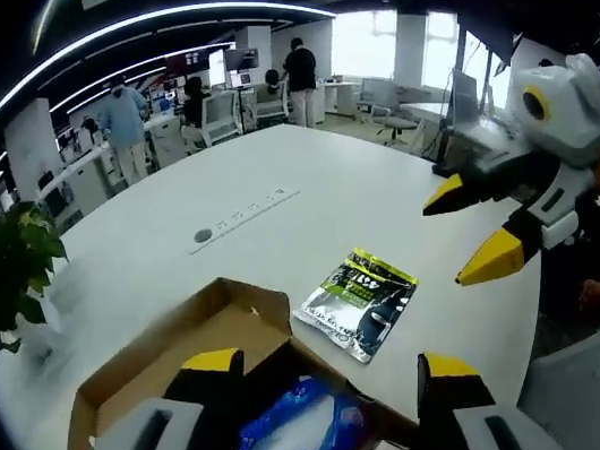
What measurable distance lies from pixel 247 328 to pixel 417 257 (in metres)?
0.296

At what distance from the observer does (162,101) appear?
395.3 centimetres

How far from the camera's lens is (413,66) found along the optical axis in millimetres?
3223

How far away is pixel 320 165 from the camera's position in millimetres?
688

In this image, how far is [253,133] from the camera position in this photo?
1051 millimetres

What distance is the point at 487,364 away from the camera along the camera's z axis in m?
0.199

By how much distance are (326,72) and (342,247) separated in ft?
16.954

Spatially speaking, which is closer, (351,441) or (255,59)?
(351,441)

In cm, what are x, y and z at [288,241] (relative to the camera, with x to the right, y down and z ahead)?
(-2.1, 2.9, 42.8)

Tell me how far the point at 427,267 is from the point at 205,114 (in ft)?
7.913

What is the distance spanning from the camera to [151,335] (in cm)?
24.1

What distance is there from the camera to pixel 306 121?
129.38 inches

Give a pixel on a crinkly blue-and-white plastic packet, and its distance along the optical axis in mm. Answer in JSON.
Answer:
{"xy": [297, 439], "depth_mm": 145}

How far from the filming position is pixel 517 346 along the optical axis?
201 mm

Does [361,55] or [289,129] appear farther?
[361,55]

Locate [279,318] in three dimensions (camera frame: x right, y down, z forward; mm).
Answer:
(-21, 86, 210)

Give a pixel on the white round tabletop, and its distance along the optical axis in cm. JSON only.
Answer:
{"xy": [299, 205], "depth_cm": 52.0}

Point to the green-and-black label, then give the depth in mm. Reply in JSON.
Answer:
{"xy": [360, 301], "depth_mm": 310}

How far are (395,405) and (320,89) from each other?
4008 mm

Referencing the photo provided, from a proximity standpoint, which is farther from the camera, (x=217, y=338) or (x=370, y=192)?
(x=370, y=192)
